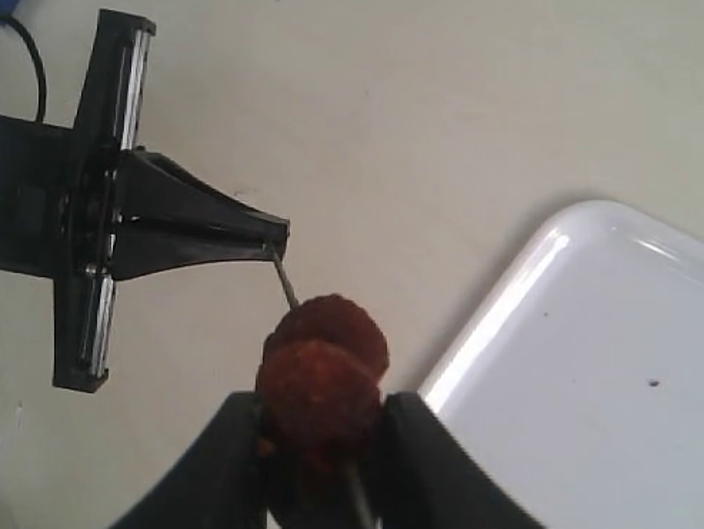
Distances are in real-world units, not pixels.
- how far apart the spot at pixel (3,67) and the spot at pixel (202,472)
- 1076 mm
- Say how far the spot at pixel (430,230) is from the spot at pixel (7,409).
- 454 mm
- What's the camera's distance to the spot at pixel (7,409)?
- 641 mm
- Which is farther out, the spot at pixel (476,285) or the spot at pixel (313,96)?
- the spot at pixel (313,96)
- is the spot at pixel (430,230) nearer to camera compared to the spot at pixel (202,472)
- no
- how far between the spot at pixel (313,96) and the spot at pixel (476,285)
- 220 mm
